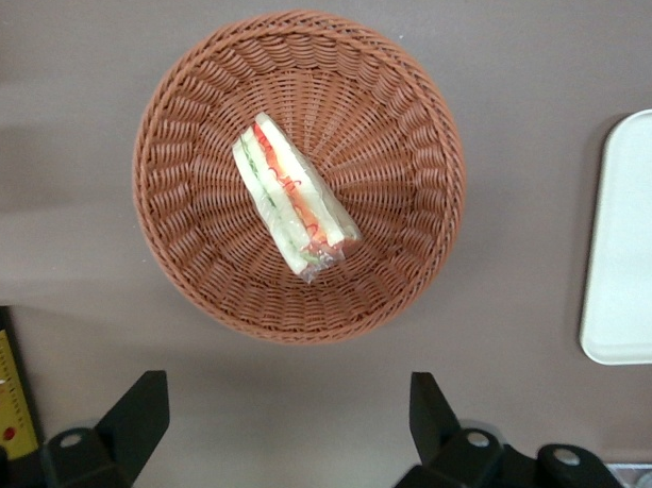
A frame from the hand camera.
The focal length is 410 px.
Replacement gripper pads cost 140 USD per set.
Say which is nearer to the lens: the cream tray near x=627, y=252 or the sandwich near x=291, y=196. The sandwich
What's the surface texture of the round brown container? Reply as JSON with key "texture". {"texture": "woven"}
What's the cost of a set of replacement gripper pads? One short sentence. A set of replacement gripper pads costs 140 USD.
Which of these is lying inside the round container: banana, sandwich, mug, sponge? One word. Sandwich
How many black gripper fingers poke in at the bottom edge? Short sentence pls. There are two black gripper fingers at the bottom edge.
